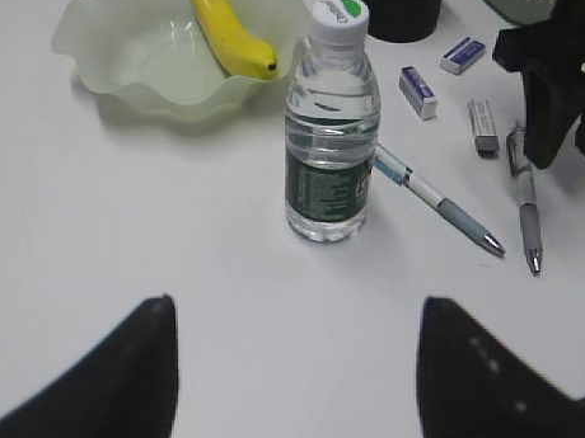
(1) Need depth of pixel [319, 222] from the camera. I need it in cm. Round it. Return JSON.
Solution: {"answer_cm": 42}
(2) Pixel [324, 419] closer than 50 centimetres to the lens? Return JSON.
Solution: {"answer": true}
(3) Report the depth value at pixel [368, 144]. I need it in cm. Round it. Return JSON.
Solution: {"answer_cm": 37}
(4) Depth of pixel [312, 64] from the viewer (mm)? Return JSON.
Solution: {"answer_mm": 339}
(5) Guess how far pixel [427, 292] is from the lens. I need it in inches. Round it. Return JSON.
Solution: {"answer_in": 16}
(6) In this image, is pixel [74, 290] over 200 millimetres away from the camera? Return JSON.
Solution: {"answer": true}
